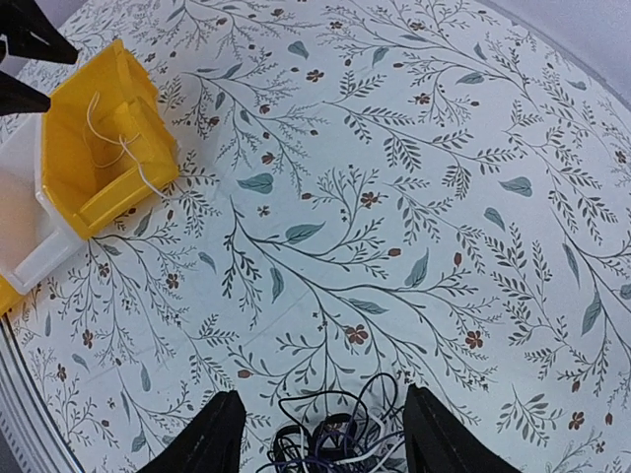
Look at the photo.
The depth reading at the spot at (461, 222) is 251 mm.
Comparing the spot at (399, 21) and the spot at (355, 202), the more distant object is the spot at (399, 21).
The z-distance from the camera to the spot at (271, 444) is 228 mm.
